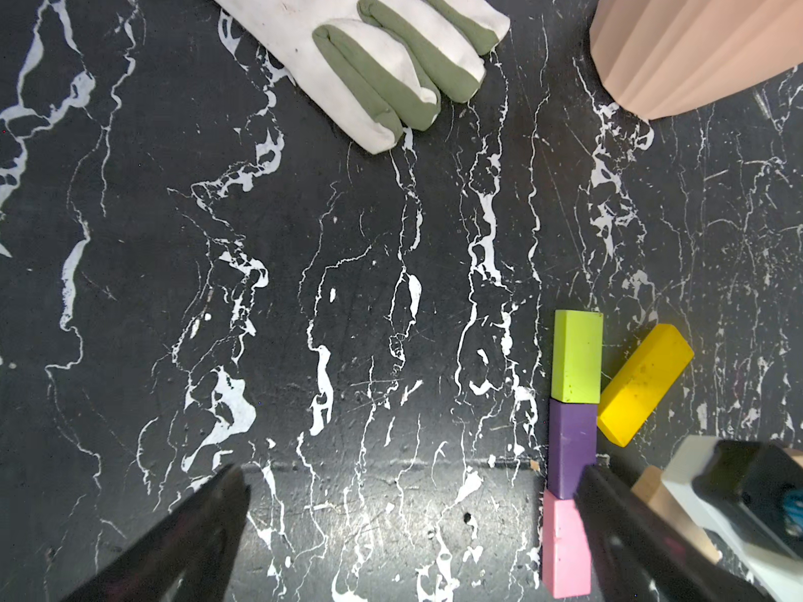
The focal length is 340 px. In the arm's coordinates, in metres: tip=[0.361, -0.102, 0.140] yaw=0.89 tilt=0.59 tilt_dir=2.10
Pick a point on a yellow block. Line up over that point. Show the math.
Yellow block: pixel (655, 366)
Spot straight below the gripper: (373, 391)
Error right in the picture ≈ 0.207 m
Error up in the picture ≈ 0.012 m
Picture right, in the arm's axes = (cos(yaw), sin(yaw)) = (cos(0.89), sin(0.89)) = (0.629, 0.777)
Picture up, in the arm's axes = (-sin(yaw), cos(yaw)) = (-0.777, 0.629)
Move = error right · picture right + error up · picture up = 0.207 · (0.629, 0.777) + 0.012 · (-0.777, 0.629) = (0.121, 0.168) m
New position = tip + move = (0.361, -0.102) + (0.121, 0.168) = (0.482, 0.066) m
Distance to move = √(0.121² + 0.168²) = 0.207 m
Lined up before the move (within 0.02 m)? 0.207 ≥ 0.02, so no
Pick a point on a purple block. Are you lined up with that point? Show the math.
Purple block: pixel (571, 416)
Spot straight below the gripper: (373, 391)
Error right in the picture ≈ 0.136 m
Error up in the picture ≈ -0.019 m
Picture right, in the arm's axes = (cos(yaw), sin(yaw)) = (cos(0.89), sin(0.89)) = (0.629, 0.777)
Picture up, in the arm's axes = (-sin(yaw), cos(yaw)) = (-0.777, 0.629)
Move = error right · picture right + error up · picture up = 0.136 · (0.629, 0.777) + (-0.019) · (-0.777, 0.629) = (0.100, 0.094) m
New position = tip + move = (0.361, -0.102) + (0.100, 0.094) = (0.461, -0.008) m
Distance to move = √(0.100² + 0.094²) = 0.137 m
Lined up (within 0.02 m)? 0.137 ≥ 0.02, so no
